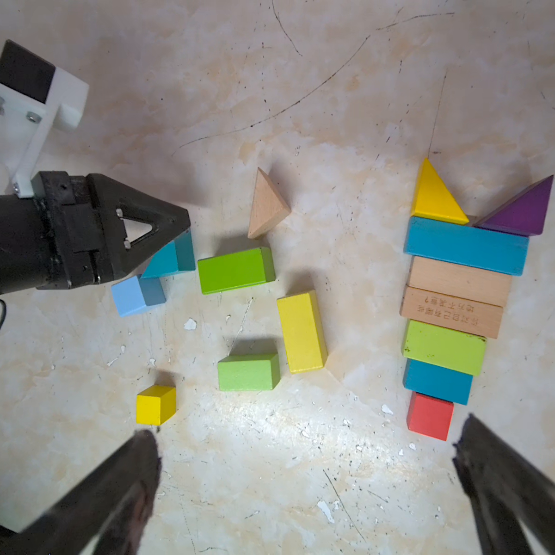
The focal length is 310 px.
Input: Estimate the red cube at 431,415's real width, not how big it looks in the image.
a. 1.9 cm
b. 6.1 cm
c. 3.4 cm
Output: c. 3.4 cm
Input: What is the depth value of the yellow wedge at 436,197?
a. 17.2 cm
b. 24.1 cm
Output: b. 24.1 cm
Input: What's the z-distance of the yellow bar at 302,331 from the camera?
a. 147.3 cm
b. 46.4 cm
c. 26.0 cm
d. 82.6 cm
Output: c. 26.0 cm
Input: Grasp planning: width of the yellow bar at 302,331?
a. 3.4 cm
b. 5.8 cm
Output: a. 3.4 cm
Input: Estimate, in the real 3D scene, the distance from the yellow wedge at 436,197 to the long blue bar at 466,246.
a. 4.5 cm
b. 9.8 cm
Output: a. 4.5 cm
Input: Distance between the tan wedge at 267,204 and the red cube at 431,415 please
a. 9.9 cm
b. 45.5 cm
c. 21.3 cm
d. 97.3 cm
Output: c. 21.3 cm
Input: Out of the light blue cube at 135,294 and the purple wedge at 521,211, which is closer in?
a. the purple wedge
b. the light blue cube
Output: a. the purple wedge
